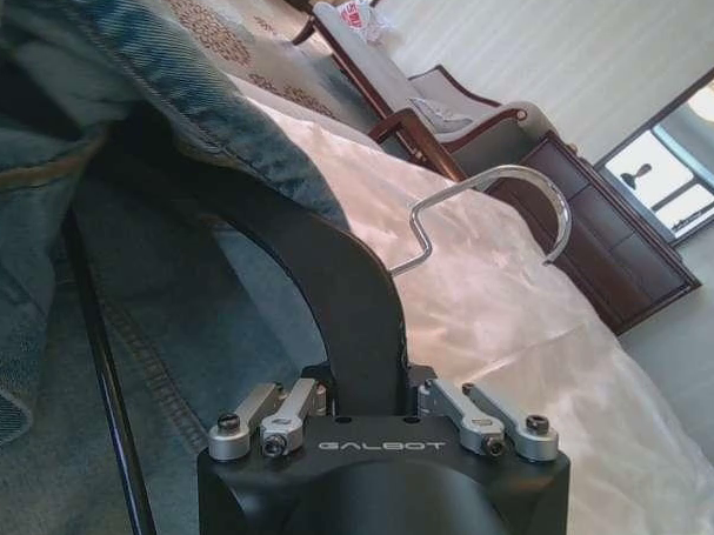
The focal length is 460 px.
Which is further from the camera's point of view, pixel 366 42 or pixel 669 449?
pixel 366 42

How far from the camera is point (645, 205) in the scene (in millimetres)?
2862

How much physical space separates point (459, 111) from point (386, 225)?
2.614m

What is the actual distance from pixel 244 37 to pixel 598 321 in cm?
263.1

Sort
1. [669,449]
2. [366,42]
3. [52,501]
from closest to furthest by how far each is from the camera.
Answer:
[52,501] < [669,449] < [366,42]

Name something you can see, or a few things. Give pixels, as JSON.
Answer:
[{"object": "black hanger", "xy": [326, 267]}]

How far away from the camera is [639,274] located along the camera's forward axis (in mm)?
2483

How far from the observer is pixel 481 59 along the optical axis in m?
3.461

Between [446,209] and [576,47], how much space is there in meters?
2.897

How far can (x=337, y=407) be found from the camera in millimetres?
178

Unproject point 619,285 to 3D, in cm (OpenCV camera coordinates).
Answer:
(143.0, 9.6, 253.4)

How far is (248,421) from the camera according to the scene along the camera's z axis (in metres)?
0.130

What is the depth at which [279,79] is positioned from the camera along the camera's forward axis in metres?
2.772

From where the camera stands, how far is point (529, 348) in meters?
0.688

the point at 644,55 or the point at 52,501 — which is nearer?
the point at 52,501

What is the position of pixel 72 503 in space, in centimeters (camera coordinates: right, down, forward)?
(-12.3, 10.2, 19.2)

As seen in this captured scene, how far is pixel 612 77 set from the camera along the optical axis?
9.768 ft

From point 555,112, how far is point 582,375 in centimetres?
281.9
